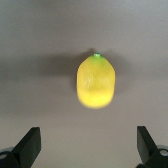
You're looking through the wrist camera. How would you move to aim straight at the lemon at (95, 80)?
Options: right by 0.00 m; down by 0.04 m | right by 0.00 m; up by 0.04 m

right by 0.00 m; up by 0.04 m

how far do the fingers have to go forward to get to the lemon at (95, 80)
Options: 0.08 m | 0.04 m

0.08 m

